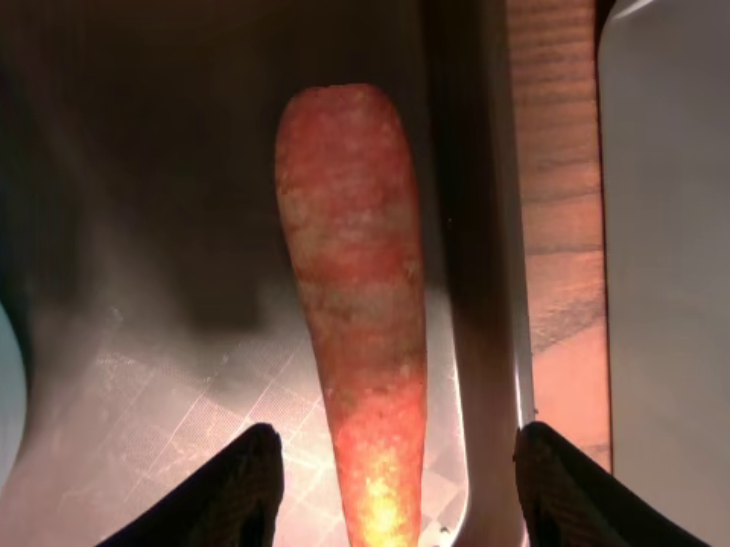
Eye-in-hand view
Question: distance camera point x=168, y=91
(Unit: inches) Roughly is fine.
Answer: That's 4 in.

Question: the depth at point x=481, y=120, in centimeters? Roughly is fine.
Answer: Close to 11 cm.

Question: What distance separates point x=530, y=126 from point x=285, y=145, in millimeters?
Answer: About 61 mm apart.

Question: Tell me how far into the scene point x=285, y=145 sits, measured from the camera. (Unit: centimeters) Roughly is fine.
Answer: The depth is 9 cm.

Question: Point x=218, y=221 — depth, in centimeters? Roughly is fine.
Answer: It's about 11 cm away.

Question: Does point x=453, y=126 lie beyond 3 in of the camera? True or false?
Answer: true

